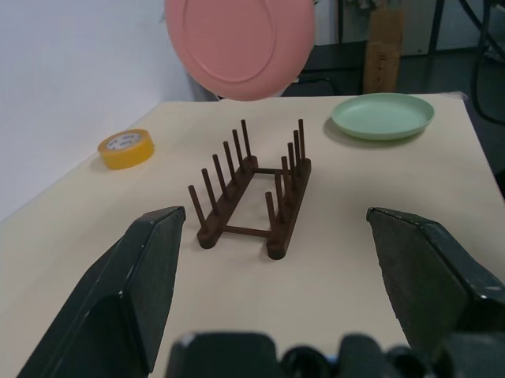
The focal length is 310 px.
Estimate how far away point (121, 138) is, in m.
0.645
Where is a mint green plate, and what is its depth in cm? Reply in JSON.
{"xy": [375, 116], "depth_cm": 61.9}
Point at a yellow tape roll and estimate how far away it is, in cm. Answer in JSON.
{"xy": [130, 147], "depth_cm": 60.6}
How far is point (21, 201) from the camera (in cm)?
55.9
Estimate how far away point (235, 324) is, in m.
0.316
